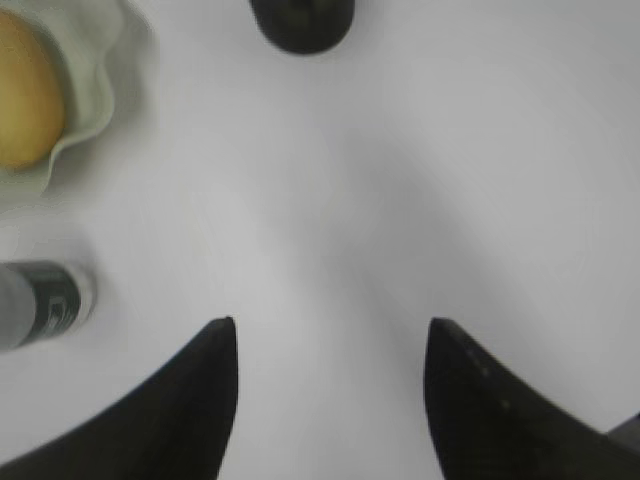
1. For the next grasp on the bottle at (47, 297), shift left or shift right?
Left, that's it.
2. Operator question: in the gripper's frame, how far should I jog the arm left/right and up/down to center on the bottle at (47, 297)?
The gripper should go 175mm to the left and 80mm down.
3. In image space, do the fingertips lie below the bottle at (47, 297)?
Yes.
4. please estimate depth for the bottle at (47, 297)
Approximately 311mm.
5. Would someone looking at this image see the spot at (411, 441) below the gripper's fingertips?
Yes.
